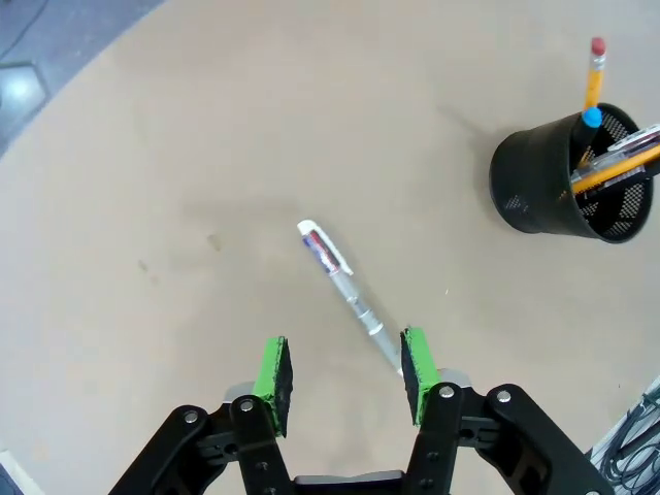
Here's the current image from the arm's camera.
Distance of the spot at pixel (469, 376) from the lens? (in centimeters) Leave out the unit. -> 27.3
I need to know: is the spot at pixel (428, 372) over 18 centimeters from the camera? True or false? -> false
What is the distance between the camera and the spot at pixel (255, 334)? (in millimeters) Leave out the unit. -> 260
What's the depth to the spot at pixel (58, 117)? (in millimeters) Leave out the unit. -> 234
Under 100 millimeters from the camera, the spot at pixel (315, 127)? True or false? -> false
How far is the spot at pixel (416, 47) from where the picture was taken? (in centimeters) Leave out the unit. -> 24.6
